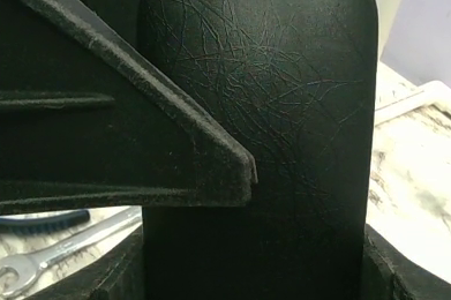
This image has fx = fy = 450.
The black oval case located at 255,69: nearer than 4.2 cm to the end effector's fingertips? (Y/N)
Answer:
N
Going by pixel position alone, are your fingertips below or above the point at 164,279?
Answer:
above
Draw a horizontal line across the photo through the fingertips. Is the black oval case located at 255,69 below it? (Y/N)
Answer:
N
